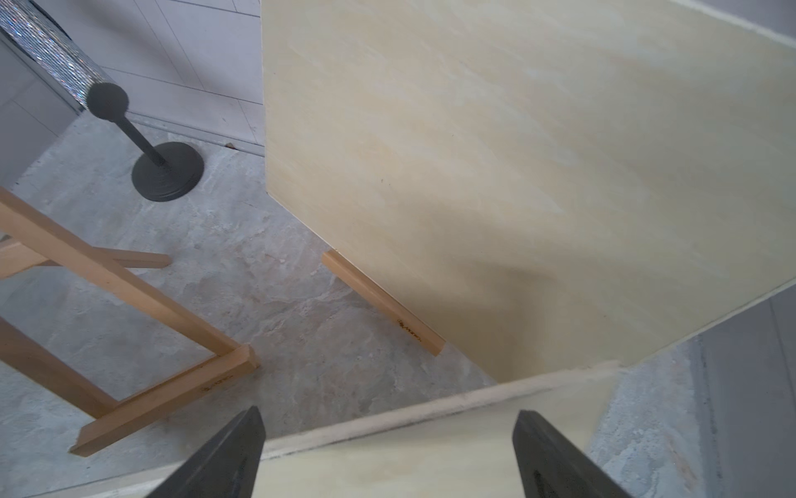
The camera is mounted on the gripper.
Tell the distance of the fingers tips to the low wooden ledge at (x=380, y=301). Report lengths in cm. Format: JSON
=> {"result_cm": 26.0}
